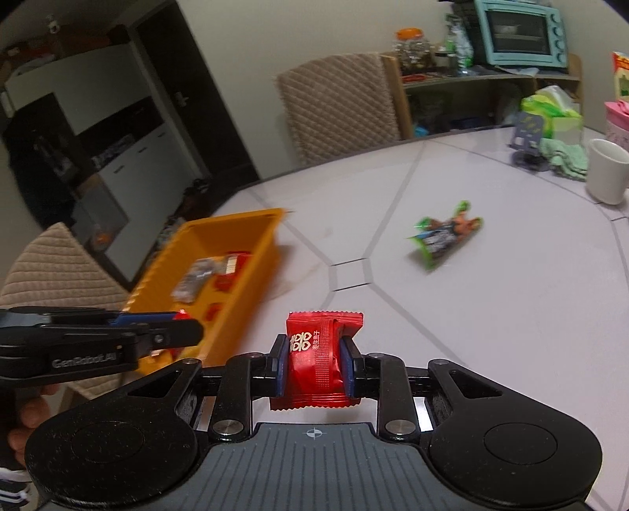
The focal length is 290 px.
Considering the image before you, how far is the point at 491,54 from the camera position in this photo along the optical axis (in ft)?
2.464

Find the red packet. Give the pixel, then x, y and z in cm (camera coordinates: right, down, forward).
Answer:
(319, 354), at (0.2, 3.8, 13.1)

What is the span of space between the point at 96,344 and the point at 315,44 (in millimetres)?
1405

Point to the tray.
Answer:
[236,283]

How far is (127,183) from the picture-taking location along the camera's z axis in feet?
6.589

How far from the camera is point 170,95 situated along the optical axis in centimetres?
248.1

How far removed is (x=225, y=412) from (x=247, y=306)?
11.80 inches

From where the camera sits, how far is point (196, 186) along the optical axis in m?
2.896

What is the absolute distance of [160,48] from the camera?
205.6cm

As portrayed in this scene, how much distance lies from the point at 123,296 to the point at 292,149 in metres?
1.075

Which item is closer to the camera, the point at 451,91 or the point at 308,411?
the point at 308,411

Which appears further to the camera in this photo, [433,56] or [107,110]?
[107,110]

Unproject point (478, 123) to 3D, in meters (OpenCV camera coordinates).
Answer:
(0.762, -0.693, 1.087)

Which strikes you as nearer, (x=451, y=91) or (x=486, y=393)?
(x=486, y=393)

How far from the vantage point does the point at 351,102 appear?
3.402ft

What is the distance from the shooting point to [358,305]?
33.4 centimetres

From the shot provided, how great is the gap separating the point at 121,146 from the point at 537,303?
2943mm

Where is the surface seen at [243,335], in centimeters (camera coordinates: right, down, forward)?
(-9.0, 8.0, 35.6)

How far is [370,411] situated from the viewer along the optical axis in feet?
0.795
